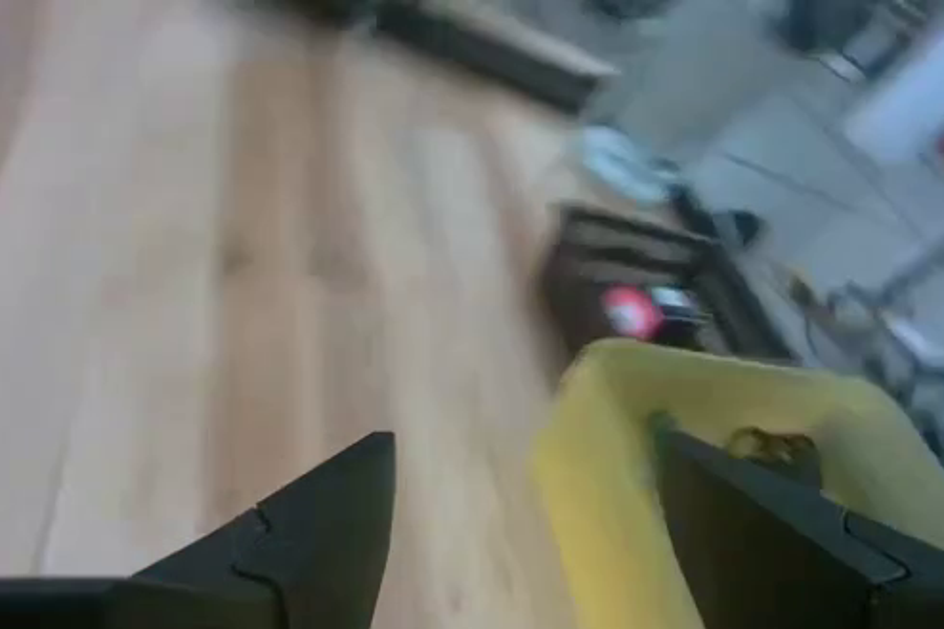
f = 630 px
**Question:** how far away is the translucent yellow plastic bin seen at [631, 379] from the camera in this shot
Report lengths in centimeters.
**Answer:** approximately 30.2 centimeters

**Question:** hmm, the translucent yellow plastic bin... left of my hand or right?
**Answer:** right

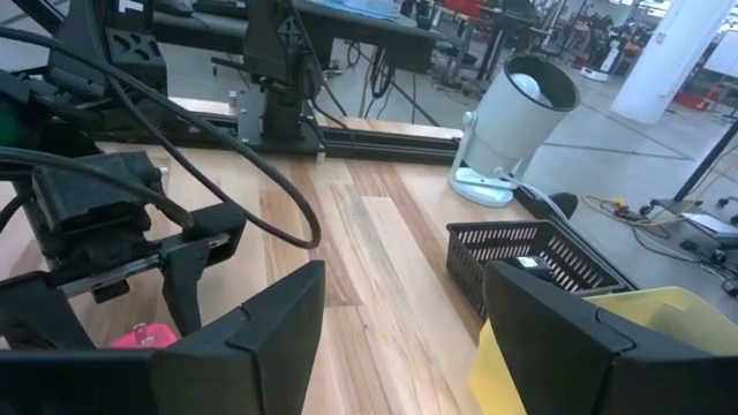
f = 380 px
**Question:** how far away is the translucent yellow plastic bin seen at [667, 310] from the camera in this shot
Report lengths in centimeters.
**Answer:** approximately 37.4 centimeters

**Question:** hmm, the translucent yellow plastic bin... left of my hand or right?
**Answer:** right

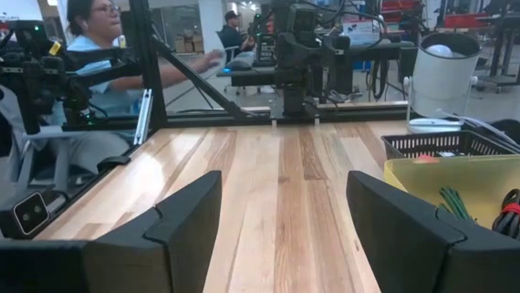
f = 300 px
**Question:** how far away is the translucent yellow plastic bin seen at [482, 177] from the camera in this shot
Report lengths in centimeters.
**Answer:** approximately 39.2 centimeters

**Question:** hmm, the translucent yellow plastic bin... left of my hand or right?
**Answer:** right

